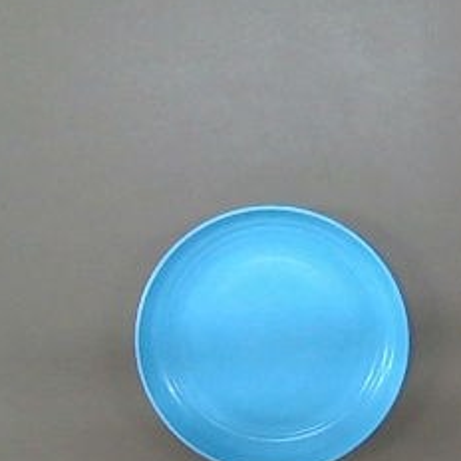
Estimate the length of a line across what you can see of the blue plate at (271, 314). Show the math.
True size ≈ 19.6 cm
Edges: (136, 340), (408, 340)
Size in pixels = 408 - 136 = 272 px
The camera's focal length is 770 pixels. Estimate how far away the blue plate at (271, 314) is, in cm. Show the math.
Depth = focal length · true size / size in pixels = 770 · 19.6 / 272 = 55.5 cm
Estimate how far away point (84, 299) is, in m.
0.58
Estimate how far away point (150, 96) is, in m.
0.56
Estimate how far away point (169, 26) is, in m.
0.56
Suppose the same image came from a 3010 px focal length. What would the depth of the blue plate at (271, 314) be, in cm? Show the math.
Depth = focal length · true size / size in pixels = 3010 · 19.6 / 272 = 216.9 cm
